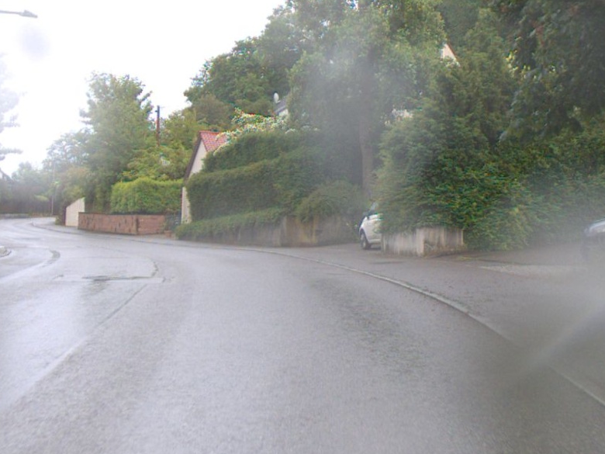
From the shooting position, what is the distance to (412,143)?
31018 millimetres

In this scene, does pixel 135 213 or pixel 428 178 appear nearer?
pixel 428 178

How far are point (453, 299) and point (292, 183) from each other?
33210 millimetres

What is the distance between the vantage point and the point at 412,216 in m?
31.3

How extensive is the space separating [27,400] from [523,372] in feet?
12.1

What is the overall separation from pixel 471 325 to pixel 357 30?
33958 mm

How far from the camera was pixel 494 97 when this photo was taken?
30720mm

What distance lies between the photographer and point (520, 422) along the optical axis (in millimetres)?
7613

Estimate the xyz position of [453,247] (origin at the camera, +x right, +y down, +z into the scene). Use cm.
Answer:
(362, 45, 3013)

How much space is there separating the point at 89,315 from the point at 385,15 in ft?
112

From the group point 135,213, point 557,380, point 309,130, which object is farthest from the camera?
point 135,213

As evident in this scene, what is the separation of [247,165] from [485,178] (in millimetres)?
25224

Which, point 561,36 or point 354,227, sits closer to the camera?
point 561,36

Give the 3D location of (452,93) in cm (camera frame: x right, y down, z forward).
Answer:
(371, -314, 3072)

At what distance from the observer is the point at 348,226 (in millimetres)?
45588

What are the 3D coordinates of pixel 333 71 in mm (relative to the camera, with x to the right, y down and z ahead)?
(1190, -5562, 46911)

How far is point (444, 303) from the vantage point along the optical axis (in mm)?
14825

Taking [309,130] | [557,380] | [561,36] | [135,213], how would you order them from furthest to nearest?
[135,213]
[309,130]
[561,36]
[557,380]

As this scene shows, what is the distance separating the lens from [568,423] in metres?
7.57

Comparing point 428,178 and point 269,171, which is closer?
point 428,178

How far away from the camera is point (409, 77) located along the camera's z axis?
45.3 meters

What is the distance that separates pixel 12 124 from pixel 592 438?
3367cm

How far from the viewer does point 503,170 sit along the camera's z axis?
3069 cm
